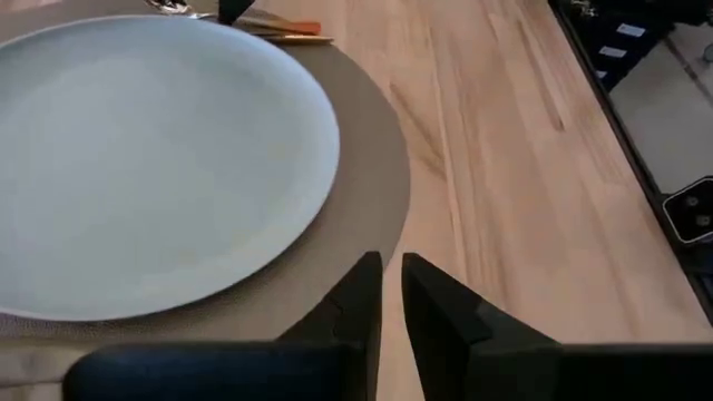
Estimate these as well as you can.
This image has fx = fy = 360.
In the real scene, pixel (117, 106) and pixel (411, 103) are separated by 10 inches, point to point.
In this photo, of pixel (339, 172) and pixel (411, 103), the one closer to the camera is pixel (339, 172).
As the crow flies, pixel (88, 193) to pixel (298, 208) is 5 inches.
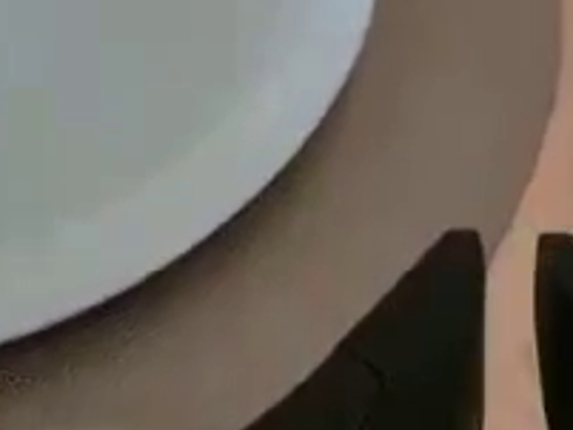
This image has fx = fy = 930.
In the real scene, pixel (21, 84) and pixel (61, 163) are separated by 1 inch, point to point.
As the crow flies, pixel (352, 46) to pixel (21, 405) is 5 inches.
